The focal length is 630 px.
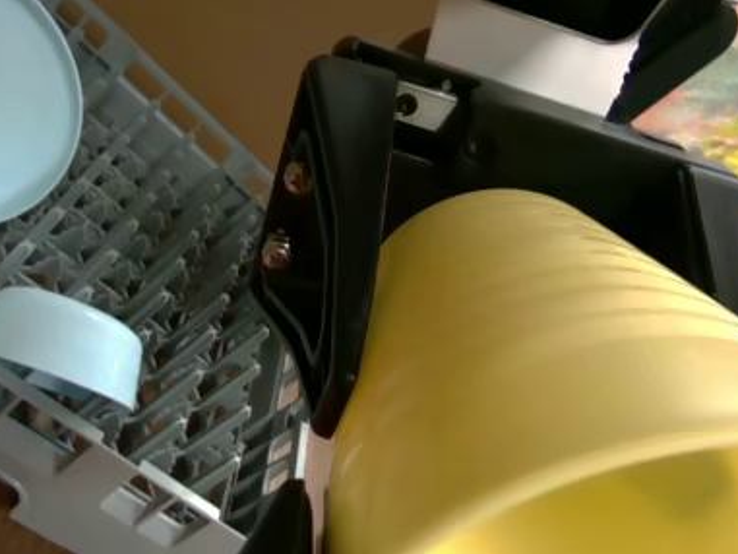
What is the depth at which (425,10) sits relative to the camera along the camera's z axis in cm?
72.2

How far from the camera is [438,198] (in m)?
0.155

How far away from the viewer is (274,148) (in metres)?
0.777

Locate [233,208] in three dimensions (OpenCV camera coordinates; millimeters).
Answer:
(-163, -82, 748)

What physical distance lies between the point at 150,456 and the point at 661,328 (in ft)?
1.511

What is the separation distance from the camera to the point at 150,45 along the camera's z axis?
0.704 m

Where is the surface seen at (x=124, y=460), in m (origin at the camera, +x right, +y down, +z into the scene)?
(-0.148, 0.111, 0.371)

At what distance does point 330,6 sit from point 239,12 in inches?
4.04

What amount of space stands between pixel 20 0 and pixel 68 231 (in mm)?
213

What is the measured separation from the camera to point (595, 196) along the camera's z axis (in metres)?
0.151

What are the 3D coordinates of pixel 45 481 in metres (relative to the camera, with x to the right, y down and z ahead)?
(-0.203, 0.129, 0.380)

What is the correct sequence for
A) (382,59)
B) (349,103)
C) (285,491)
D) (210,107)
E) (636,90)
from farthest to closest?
1. (210,107)
2. (636,90)
3. (382,59)
4. (349,103)
5. (285,491)

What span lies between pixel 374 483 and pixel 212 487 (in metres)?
0.457

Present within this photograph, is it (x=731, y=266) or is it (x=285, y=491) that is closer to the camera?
(x=285, y=491)

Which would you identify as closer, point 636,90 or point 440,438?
point 440,438

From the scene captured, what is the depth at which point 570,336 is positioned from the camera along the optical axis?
7.0 cm

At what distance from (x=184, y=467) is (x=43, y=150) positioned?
271 millimetres

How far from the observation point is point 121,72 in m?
0.684

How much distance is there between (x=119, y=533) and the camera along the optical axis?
1.334ft

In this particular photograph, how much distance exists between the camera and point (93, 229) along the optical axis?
0.584 metres

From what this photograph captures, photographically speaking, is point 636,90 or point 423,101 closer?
point 423,101

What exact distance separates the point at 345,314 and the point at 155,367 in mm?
508

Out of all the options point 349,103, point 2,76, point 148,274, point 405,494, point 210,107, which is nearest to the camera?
point 405,494
